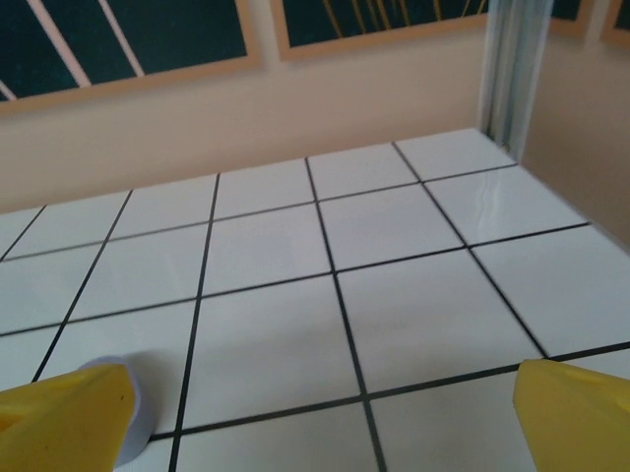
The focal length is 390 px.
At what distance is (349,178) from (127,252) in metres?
0.218

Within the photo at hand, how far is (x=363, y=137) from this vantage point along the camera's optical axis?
456 mm

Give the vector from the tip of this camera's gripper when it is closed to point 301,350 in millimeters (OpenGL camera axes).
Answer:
(-10, -32, -140)

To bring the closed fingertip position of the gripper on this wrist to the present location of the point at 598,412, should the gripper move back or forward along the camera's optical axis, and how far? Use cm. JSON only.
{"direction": "back", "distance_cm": 2.6}

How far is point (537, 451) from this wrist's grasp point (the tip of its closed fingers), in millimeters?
49

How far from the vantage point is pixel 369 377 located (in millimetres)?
213

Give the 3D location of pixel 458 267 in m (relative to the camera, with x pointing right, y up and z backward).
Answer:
(0.100, -0.019, -0.270)

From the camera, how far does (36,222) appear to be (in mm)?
407

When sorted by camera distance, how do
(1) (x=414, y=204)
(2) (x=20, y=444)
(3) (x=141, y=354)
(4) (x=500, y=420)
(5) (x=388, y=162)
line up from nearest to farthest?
1. (2) (x=20, y=444)
2. (4) (x=500, y=420)
3. (3) (x=141, y=354)
4. (1) (x=414, y=204)
5. (5) (x=388, y=162)

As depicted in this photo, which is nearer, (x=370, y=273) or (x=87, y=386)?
(x=87, y=386)

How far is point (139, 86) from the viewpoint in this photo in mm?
391

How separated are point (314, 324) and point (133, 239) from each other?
20.5 cm

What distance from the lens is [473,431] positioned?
18.3 cm

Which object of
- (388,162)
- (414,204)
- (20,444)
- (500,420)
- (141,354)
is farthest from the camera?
(388,162)

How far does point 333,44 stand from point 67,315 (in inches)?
13.52

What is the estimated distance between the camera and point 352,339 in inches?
9.24

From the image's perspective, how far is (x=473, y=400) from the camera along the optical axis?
194 millimetres

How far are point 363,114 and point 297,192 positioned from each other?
13.3cm

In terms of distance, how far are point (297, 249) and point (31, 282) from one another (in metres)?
0.228

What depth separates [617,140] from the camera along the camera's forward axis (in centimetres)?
31.7

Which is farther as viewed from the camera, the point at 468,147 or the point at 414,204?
the point at 468,147

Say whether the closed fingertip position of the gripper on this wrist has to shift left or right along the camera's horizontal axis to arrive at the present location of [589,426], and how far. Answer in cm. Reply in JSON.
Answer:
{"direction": "right", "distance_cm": 4.7}

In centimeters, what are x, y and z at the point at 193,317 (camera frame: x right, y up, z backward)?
(-8.4, -5.3, -26.8)

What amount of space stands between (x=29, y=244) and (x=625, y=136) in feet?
1.771

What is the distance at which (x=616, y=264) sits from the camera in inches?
9.93

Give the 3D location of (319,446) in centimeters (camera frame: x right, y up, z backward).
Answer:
(0.2, -10.0, -18.7)

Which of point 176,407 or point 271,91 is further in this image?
point 271,91
